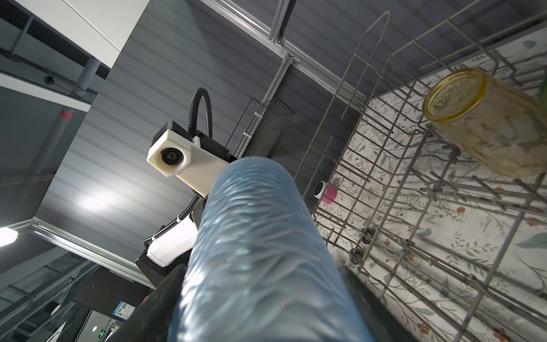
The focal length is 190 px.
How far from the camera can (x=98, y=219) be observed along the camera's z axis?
2.404 ft

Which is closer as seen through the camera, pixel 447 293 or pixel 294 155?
pixel 447 293

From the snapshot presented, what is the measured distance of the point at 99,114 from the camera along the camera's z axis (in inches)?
28.13

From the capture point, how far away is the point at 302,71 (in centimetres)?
81.9

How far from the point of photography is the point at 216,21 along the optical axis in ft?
2.487

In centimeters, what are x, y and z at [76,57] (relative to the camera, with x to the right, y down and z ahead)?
(-208.0, -114.2, 213.0)

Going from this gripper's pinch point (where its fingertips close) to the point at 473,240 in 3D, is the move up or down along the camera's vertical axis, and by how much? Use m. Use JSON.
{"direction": "down", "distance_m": 0.053}

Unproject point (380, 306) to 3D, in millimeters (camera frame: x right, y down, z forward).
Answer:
(46, 52, 75)

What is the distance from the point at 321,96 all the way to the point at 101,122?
87.8cm

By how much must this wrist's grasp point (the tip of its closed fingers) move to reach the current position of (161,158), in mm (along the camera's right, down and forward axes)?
(-95, -57, 87)

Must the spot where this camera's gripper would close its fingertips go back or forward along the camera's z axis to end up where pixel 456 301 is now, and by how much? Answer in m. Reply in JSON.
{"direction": "forward", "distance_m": 0.180}

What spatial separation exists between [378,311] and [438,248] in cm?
36.4

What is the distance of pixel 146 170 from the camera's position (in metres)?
0.748

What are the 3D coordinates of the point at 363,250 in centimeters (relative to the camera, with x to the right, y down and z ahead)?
(22.9, 18.0, 44.0)

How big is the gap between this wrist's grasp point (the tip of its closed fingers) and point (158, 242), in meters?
0.395

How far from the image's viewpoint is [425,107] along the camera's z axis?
247 mm

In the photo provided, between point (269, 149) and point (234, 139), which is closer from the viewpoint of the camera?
point (269, 149)

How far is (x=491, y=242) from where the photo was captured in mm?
271

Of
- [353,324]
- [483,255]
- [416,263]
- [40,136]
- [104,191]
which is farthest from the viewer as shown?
[40,136]

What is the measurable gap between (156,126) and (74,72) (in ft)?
8.104

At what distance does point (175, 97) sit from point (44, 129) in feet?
7.690

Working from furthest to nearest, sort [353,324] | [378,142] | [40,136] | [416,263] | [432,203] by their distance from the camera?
1. [40,136]
2. [378,142]
3. [432,203]
4. [416,263]
5. [353,324]

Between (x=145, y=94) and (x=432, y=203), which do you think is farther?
(x=145, y=94)

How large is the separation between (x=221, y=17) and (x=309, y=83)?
43.0cm

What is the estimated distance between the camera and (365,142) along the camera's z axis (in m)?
0.672

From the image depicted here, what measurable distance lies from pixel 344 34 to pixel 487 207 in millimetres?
563

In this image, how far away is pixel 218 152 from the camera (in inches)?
11.45
